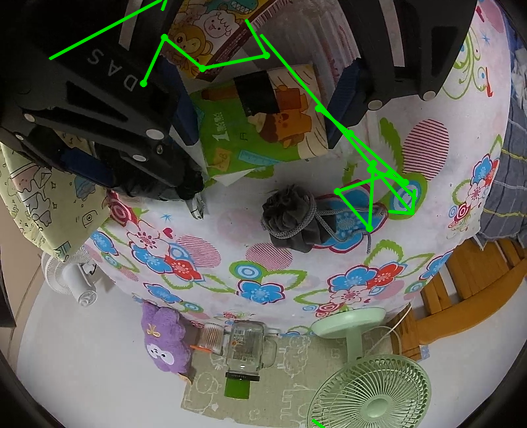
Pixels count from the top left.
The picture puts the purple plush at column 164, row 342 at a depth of 35.9 centimetres.
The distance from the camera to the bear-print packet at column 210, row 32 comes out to 6.9 centimetres.
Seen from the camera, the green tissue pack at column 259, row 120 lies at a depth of 9.9 centimetres.
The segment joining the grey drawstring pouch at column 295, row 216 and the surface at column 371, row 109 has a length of 8.7 centimetres.
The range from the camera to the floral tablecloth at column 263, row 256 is 22.4 centimetres.
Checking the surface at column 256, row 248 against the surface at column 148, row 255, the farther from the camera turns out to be the surface at column 148, row 255.
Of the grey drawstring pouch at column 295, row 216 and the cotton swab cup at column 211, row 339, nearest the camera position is the grey drawstring pouch.
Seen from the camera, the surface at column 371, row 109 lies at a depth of 7.2 centimetres.
